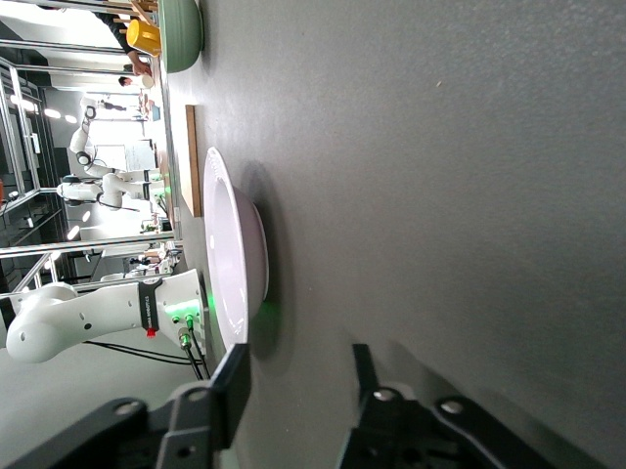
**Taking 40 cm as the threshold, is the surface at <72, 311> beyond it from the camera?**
yes

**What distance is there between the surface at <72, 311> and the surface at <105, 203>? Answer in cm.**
200.6 cm

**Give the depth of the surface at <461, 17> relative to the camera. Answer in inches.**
4.7 in

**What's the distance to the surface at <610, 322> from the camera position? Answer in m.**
0.088 m

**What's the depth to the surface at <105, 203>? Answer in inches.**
101.1 in

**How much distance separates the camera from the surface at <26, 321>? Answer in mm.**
748 mm

